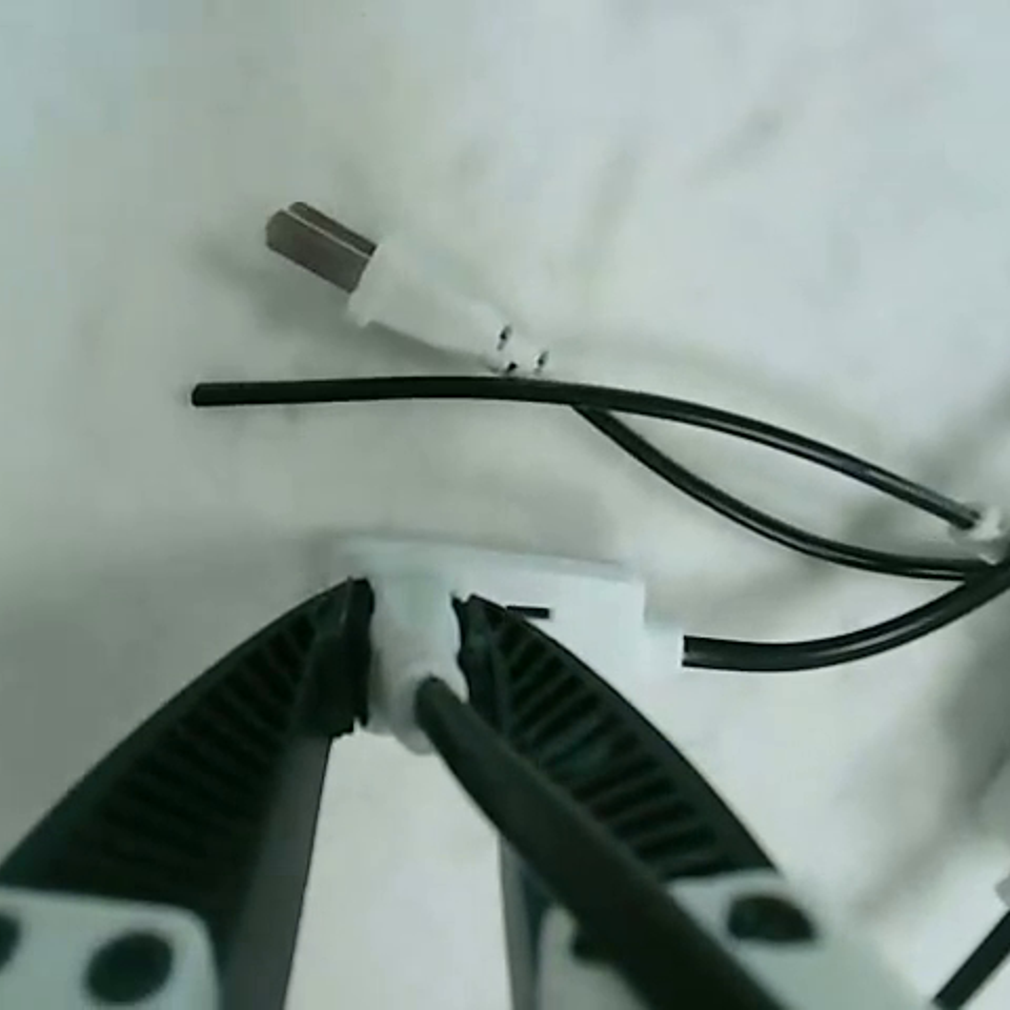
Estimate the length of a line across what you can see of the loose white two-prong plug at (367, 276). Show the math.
True span: about 4.6 cm
Opposite edges: (267, 243), (514, 325)
Span in the image = sqrt((514 - 267)^2 + (325 - 243)^2) = 260 px
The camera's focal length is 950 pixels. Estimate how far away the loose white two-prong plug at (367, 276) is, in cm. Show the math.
Distance from the camera = focal length * true span / span in the image = 950 * 4.6 / 260 = 16.8 cm
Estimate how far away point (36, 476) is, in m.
0.172
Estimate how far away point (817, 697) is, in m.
0.170
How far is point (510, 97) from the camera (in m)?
0.170
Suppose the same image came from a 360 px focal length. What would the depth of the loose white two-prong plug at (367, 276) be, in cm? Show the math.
Distance from the camera = focal length * true span / span in the image = 360 * 4.6 / 260 = 6.4 cm
